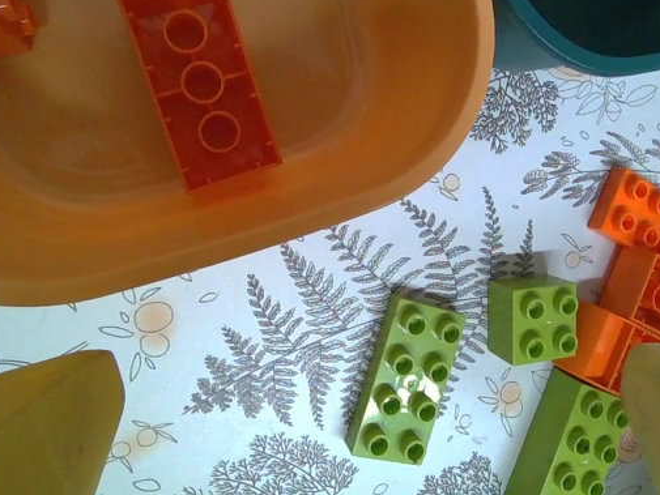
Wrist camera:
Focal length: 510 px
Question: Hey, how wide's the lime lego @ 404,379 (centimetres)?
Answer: 3.2 centimetres

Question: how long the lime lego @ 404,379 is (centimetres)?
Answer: 6.2 centimetres

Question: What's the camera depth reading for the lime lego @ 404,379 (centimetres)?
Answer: 20.0 centimetres

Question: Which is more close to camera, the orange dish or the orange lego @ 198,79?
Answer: the orange lego

